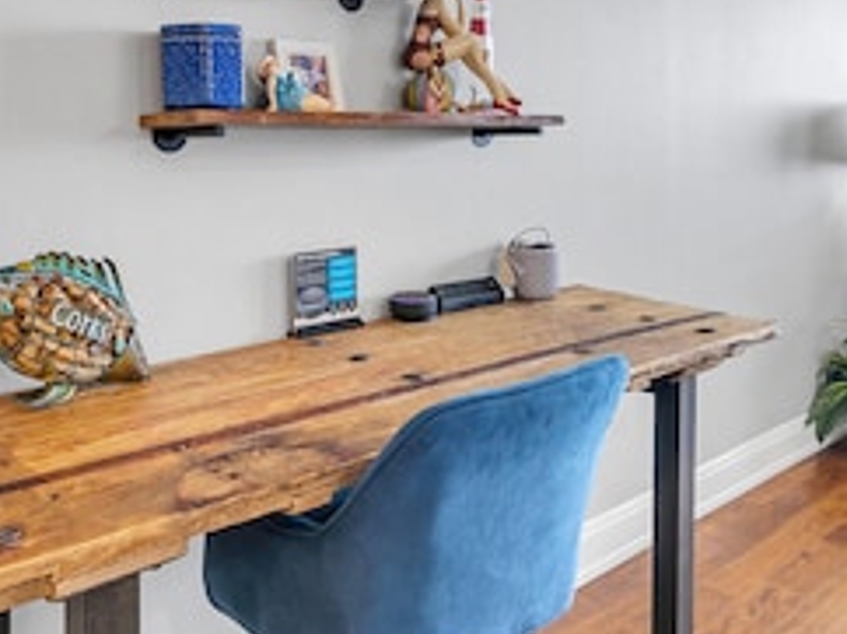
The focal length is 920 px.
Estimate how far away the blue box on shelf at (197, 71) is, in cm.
145.1
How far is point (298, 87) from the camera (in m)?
1.594
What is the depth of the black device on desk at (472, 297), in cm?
198.1
